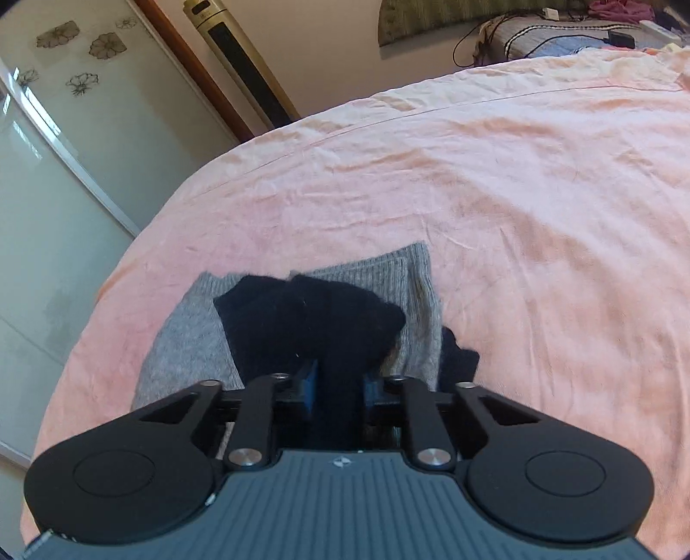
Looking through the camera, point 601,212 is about 15 cm away.
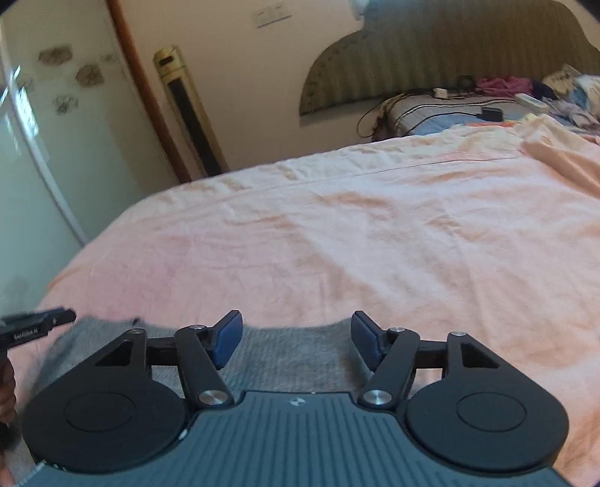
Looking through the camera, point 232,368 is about 20 cm away.
